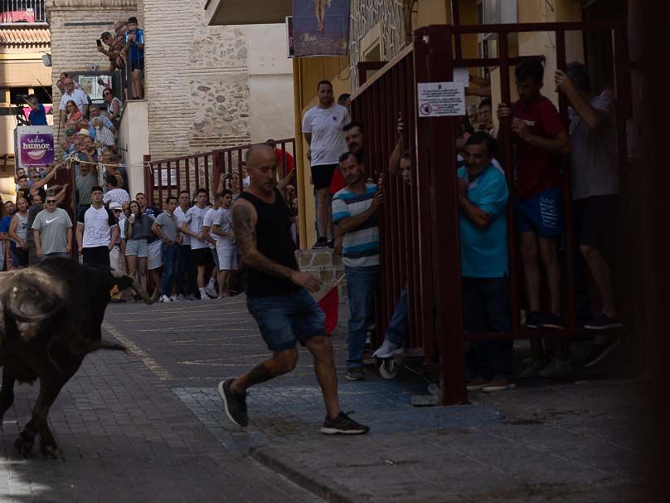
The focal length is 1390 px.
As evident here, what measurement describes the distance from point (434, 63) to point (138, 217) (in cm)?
1582

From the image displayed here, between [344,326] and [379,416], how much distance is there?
6.75 meters

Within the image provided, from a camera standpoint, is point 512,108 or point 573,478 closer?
point 573,478

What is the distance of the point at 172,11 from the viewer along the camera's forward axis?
1450 inches

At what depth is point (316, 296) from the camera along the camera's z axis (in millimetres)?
13116

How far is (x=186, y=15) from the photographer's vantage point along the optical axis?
36774 millimetres

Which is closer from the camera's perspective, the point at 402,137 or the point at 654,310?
the point at 654,310

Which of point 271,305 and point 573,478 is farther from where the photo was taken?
point 271,305

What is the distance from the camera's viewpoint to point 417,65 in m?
9.21

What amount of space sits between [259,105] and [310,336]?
90.8 ft

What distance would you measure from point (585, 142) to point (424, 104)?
48.3 inches

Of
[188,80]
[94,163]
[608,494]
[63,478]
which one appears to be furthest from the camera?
[188,80]

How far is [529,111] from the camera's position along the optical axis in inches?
370

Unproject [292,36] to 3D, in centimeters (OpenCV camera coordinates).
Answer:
(-64, -323, 2099)

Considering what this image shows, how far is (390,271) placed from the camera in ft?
35.4

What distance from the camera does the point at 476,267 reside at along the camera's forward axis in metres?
9.35

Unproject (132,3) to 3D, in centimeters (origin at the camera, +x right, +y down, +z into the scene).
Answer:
(-623, -761, 4265)

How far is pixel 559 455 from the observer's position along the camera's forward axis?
274 inches

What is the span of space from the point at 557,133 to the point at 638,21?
8.22 m

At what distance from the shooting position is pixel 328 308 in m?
12.2

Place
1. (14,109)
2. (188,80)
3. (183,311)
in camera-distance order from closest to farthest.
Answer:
(183,311) < (188,80) < (14,109)

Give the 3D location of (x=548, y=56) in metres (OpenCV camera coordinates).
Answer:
(1.80, -1.64, 11.80)

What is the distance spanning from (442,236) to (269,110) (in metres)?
26.9
